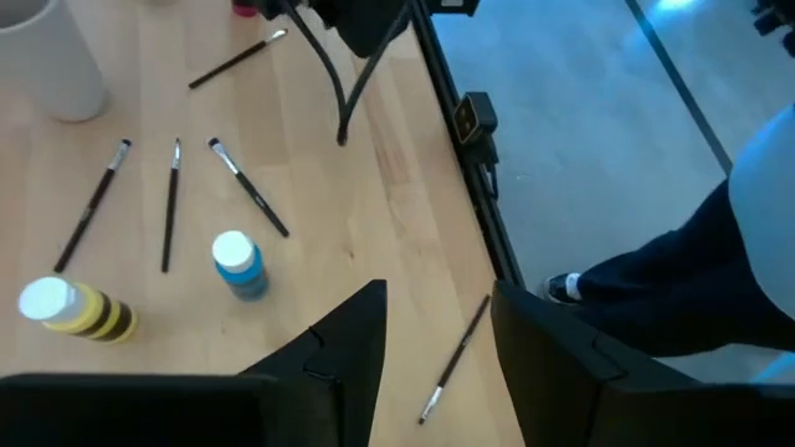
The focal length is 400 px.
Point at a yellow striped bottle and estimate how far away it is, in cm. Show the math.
Position in the image: (76, 311)
Edge pixels: (72, 334), (85, 285)
Size in the image = sqrt((85 - 72)^2 + (334 - 285)^2) = 51 px
True size: about 3.4 cm
Distance from the camera = focal length * true size / size in the image = 400 * 3.4 / 51 = 26.7 cm
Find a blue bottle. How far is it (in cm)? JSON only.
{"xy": [236, 250], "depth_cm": 28.2}
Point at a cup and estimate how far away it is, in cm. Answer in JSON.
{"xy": [47, 63], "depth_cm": 32.5}
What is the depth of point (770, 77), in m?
2.078
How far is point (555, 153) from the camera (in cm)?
158.3
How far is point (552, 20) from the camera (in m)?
1.902
